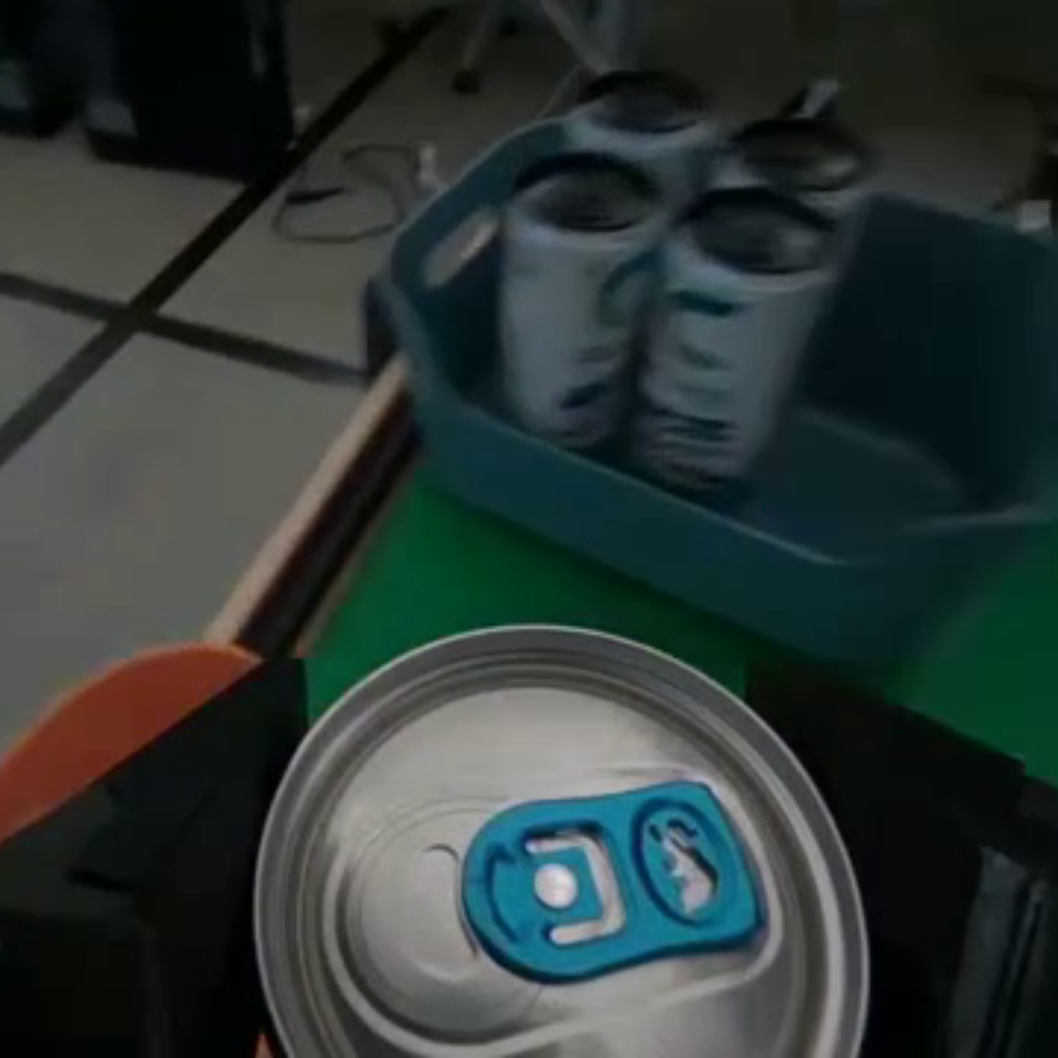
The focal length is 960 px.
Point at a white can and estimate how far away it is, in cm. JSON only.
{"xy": [750, 245], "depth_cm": 33.0}
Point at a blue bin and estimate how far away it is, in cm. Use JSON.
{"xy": [965, 398], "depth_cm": 42.3}
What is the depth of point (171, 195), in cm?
224.7
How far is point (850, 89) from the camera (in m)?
2.346
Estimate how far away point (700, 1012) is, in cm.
7.9
